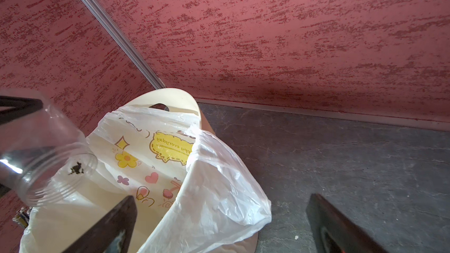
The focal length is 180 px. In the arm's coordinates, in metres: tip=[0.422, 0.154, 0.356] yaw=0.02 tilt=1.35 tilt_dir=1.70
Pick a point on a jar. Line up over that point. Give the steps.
Jar: pixel (39, 148)
Spot straight below the gripper: below the picture
Gap right in the picture ~ -0.175 m
Gap up in the picture ~ 0.062 m
Picture right, in the arm's axes = (cos(yaw), sin(yaw)) = (cos(0.02), sin(0.02)) = (1.000, 0.020)
Picture up, in the arm's axes = (-sin(yaw), cos(yaw)) = (-0.020, 1.000)
Move = gap right * picture right + gap up * picture up = -0.175 * (1.000, 0.020) + 0.062 * (-0.020, 1.000) = (-0.176, 0.058) m
Target = tip + move = (0.422, 0.154) + (-0.176, 0.058) = (0.246, 0.212) m
Length of the move = sqrt((-0.176)**2 + 0.058**2) = 0.185 m
Already lined up (within 0.02 m)? 0.185 >= 0.02, so no
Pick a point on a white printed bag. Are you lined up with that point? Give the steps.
White printed bag: pixel (217, 198)
Spot straight below the gripper: below the picture
Gap right in the picture ~ -0.042 m
Gap up in the picture ~ 0.043 m
Picture right, in the arm's axes = (cos(yaw), sin(yaw)) = (cos(0.02), sin(0.02)) = (1.000, 0.020)
Picture up, in the arm's axes = (-sin(yaw), cos(yaw)) = (-0.020, 1.000)
Move = gap right * picture right + gap up * picture up = -0.042 * (1.000, 0.020) + 0.043 * (-0.020, 1.000) = (-0.043, 0.042) m
Target = tip + move = (0.422, 0.154) + (-0.043, 0.042) = (0.379, 0.196) m
Length of the move = sqrt((-0.043)**2 + 0.042**2) = 0.060 m
Lined up (within 0.02 m)? 0.060 >= 0.02, so no
